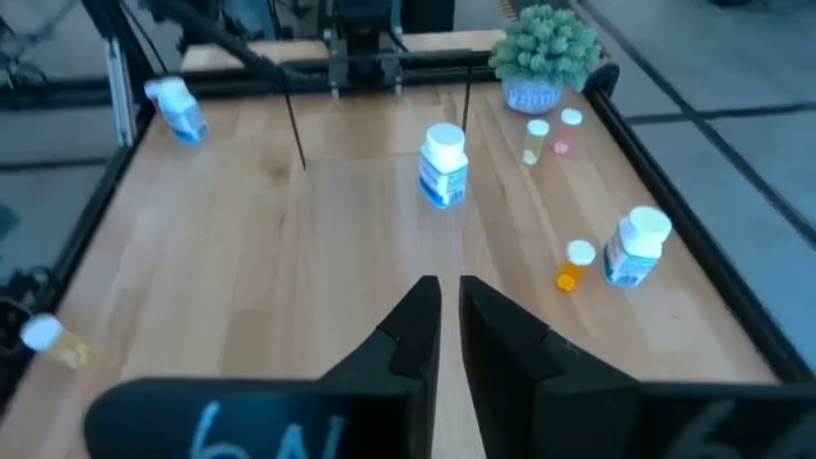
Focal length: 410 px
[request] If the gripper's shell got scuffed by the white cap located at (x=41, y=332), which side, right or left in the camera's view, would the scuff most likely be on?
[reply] left
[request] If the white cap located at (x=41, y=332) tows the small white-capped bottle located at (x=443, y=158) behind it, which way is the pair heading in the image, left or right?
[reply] left
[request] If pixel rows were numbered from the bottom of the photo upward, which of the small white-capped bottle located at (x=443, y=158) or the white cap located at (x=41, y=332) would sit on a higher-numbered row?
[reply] the small white-capped bottle
